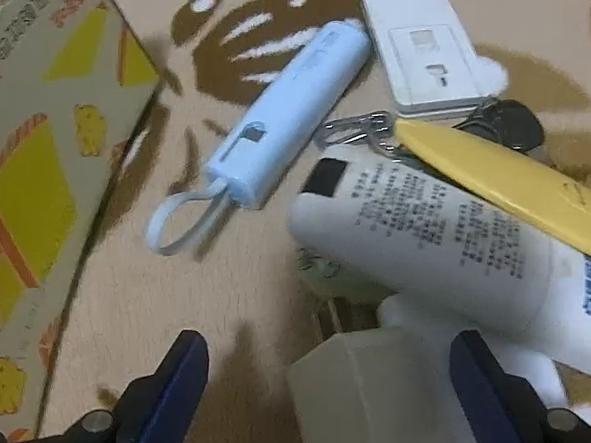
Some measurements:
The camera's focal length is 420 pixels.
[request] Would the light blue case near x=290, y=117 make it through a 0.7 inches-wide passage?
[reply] nope
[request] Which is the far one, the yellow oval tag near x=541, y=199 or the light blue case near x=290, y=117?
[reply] I'd go with the light blue case.
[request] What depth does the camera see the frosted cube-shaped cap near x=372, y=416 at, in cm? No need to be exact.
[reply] Around 10 centimeters.
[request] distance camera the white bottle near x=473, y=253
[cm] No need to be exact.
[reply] It's 11 centimeters away.
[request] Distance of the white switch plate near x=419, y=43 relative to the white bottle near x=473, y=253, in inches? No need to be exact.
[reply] It's about 5 inches.
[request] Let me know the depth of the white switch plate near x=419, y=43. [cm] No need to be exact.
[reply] Roughly 20 centimeters from the viewpoint.
